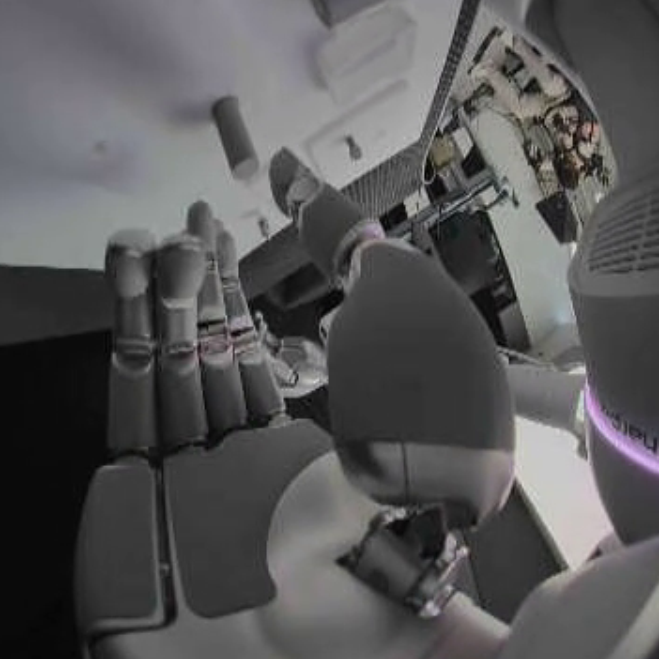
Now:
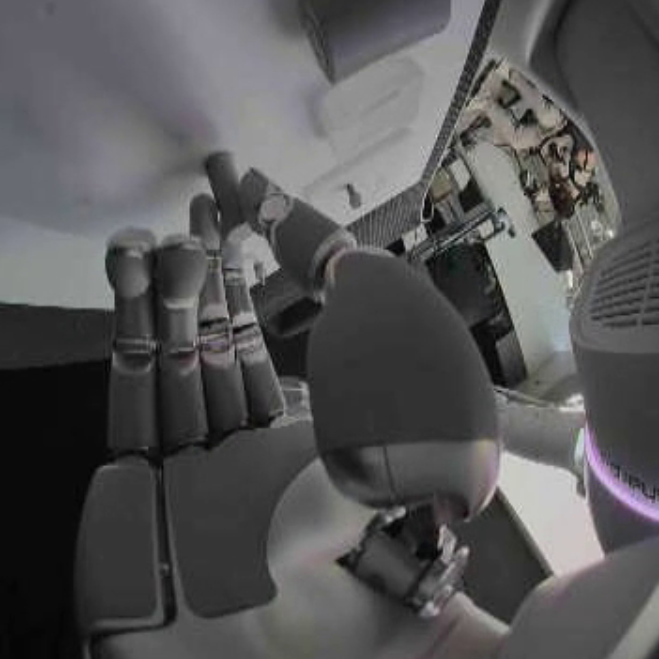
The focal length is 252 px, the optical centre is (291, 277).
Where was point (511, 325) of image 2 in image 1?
[514, 296]
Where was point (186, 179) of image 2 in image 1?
[195, 129]
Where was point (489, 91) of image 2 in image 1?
[492, 58]
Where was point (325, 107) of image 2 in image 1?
[324, 56]
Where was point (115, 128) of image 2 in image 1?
[132, 74]
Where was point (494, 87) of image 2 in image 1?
[498, 55]
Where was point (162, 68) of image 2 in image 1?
[176, 17]
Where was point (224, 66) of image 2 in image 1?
[230, 17]
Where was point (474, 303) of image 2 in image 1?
[477, 271]
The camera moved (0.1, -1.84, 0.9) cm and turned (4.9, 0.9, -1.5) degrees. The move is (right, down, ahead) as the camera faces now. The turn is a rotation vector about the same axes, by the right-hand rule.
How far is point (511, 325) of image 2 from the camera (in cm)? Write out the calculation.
In image 1: (514, 296)
Lens distortion: too large to triangulate
Depth by eye ≈ 246.3 cm
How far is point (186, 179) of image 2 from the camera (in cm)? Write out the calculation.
In image 1: (195, 129)
Lens distortion: too large to triangulate
Depth by eye ≈ 12.9 cm
